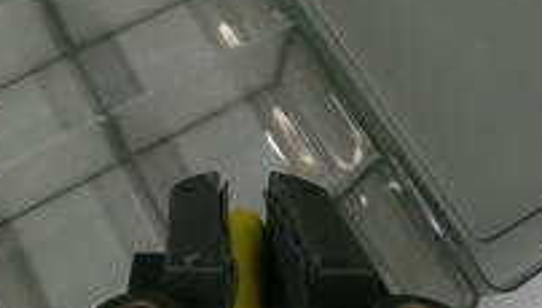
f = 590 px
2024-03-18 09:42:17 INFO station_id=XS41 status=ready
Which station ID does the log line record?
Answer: The log line records the station ID XS41.
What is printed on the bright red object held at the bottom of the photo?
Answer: The held object is yellow rather than red, and no print can be seen on it.
Between the organiser box at column 20, row 84 and point column 218, row 65, what's closest to the camera?
Answer: Point column 218, row 65.
How far away does the hinged lid at column 476, row 57 sit from the point where this was shot (centimetres)?
Answer: Roughly 23 cm.
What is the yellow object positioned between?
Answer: The two black gripper jaws
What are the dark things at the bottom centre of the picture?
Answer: Gripper fingers
